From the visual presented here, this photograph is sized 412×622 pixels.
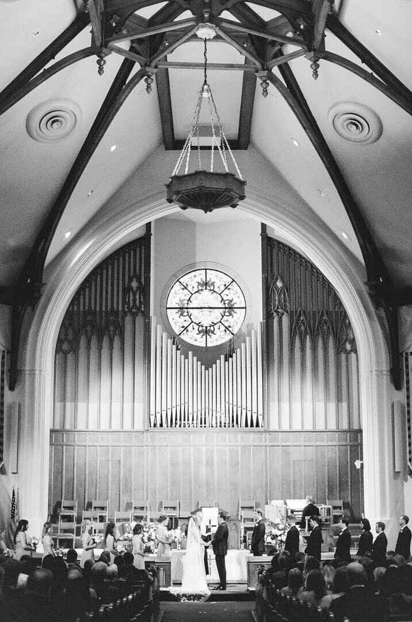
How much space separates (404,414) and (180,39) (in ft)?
29.4

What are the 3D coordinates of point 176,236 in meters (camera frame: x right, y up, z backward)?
(-0.73, 1.86, -20.17)

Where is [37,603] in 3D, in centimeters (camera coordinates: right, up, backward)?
(-111, -193, -530)

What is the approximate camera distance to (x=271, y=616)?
24.8 feet

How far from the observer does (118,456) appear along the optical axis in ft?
61.0

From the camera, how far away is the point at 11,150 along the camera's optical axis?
1239 cm

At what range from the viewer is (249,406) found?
18.6 m

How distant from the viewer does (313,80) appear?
41.1 feet

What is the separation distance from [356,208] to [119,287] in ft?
22.7

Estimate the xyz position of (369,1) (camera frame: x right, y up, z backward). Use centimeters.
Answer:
(198, 375, -970)

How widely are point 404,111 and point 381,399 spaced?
22.0 feet

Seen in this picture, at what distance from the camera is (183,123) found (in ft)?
52.1

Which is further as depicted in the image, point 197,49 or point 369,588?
point 197,49

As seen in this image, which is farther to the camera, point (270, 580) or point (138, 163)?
point (138, 163)

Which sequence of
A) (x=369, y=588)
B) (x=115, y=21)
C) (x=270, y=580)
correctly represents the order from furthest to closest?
1. (x=115, y=21)
2. (x=270, y=580)
3. (x=369, y=588)

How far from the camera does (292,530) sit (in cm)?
1143

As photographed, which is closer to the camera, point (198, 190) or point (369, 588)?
point (369, 588)

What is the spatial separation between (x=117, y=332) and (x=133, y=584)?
1111 centimetres

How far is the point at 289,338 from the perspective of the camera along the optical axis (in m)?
19.2

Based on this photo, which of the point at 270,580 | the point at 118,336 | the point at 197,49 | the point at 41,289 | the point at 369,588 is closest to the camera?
the point at 369,588

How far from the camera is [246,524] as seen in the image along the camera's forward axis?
56.6 feet

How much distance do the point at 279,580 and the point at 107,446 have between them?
36.3 ft

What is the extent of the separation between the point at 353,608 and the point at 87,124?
9.76 meters
